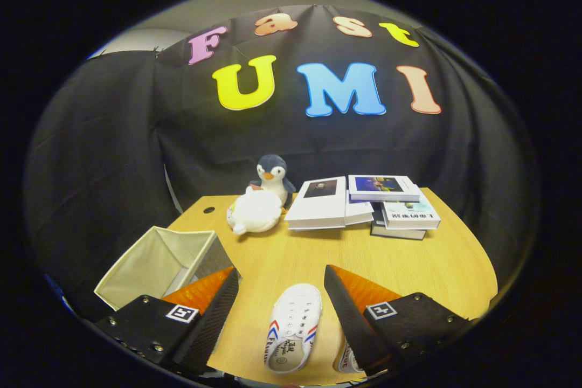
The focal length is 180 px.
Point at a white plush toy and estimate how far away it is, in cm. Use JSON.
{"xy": [255, 212], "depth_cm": 51.5}
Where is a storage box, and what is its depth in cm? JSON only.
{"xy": [171, 257], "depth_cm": 37.7}
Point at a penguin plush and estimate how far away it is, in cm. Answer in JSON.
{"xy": [271, 167], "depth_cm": 57.8}
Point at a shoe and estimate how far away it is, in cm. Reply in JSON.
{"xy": [295, 316], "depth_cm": 22.3}
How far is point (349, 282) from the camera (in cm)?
10.9
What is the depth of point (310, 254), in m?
0.43
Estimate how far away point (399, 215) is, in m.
0.40
